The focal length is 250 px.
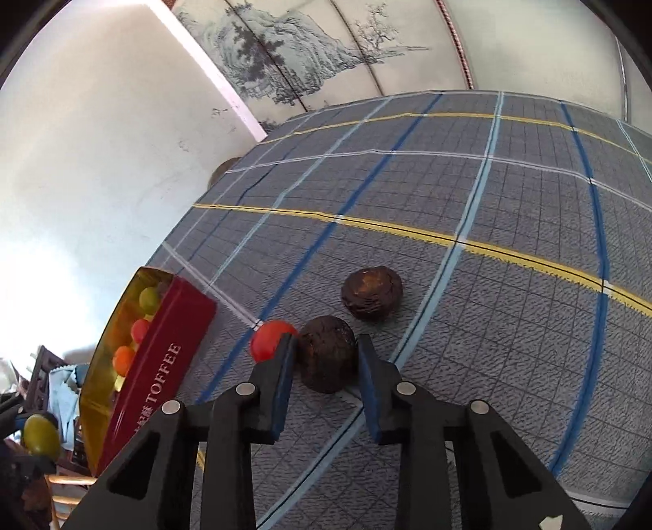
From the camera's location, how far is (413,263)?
0.150m

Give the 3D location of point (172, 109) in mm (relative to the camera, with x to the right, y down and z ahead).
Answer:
(-978, -1087, 1130)

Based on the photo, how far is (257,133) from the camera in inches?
62.17

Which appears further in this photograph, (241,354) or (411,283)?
(241,354)

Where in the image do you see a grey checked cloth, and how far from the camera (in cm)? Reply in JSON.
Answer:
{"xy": [509, 245], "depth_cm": 12.2}

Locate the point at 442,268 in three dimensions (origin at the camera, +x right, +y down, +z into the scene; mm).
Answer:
(71, -5, 138)

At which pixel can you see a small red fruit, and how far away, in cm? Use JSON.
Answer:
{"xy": [267, 338], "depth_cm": 13.5}

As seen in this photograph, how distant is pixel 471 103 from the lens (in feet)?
0.796

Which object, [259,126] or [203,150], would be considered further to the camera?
[259,126]

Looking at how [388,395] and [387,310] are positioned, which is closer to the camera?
[388,395]

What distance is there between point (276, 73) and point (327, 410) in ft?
4.903

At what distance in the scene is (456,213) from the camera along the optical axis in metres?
0.156

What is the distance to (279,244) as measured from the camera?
0.231 m

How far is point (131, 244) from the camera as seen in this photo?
1267 mm

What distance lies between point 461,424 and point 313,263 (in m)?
0.152

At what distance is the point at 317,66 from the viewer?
2.861ft

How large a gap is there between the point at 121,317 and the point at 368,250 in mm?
338

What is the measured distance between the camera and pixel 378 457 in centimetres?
9.4

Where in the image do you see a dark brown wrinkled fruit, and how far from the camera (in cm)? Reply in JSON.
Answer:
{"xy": [328, 353], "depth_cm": 11.0}

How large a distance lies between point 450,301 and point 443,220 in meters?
0.064
